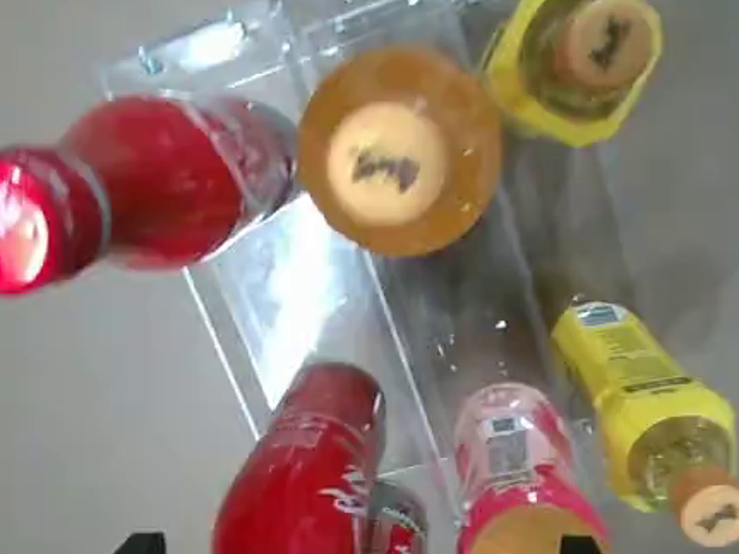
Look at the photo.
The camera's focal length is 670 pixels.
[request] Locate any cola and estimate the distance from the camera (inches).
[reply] (287, 534), 8.0 in
